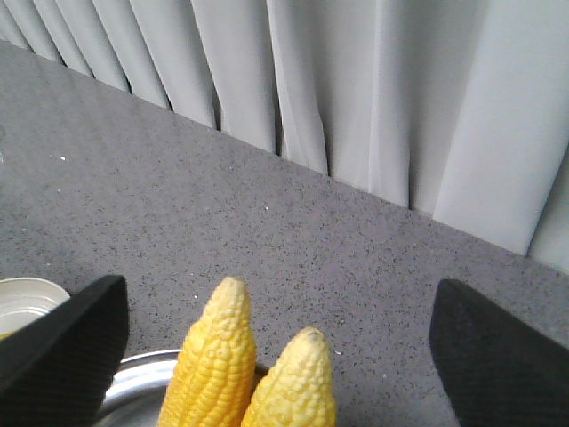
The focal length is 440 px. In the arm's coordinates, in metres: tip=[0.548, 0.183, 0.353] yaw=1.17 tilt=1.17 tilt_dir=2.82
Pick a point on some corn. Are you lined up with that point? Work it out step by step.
Corn: pixel (208, 393)
Where the gripper would land if it went straight down: below the image
Offset right in the image ~ -0.058 m
Offset up in the image ~ 0.027 m
Image right, in the arm's axes = (cos(yaw), sin(yaw)) = (cos(1.17), sin(1.17)) = (0.390, 0.921)
Image up, in the arm's axes = (-sin(yaw), cos(yaw)) = (-0.921, 0.390)
Move = offset right * image right + offset up * image up = -0.058 * (0.390, 0.921) + 0.027 * (-0.921, 0.390) = (-0.047, -0.043) m
New position = tip + move = (0.548, 0.183) + (-0.047, -0.043) = (0.501, 0.140) m
Length of the move = sqrt((-0.047)**2 + (-0.043)**2) = 0.064 m
Lined up (within 0.02 m)? 0.064 >= 0.02, so no
